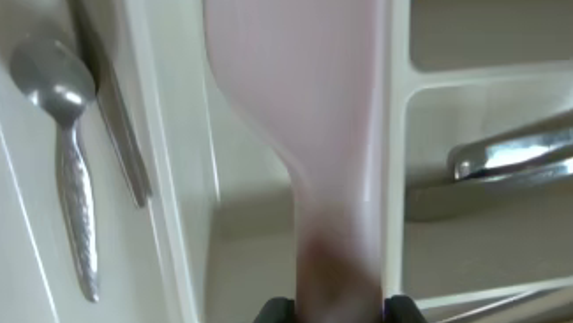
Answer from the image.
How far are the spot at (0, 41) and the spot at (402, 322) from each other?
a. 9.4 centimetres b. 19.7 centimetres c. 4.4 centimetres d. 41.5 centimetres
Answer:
b.
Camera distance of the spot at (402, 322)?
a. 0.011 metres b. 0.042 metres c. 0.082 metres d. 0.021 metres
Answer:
c.
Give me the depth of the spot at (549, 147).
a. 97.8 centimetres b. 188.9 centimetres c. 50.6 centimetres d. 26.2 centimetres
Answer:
d.
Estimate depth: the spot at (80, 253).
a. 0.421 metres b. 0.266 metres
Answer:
b.
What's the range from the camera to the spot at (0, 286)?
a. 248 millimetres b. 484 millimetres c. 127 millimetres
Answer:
a.
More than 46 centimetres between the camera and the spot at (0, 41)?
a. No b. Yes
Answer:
a.
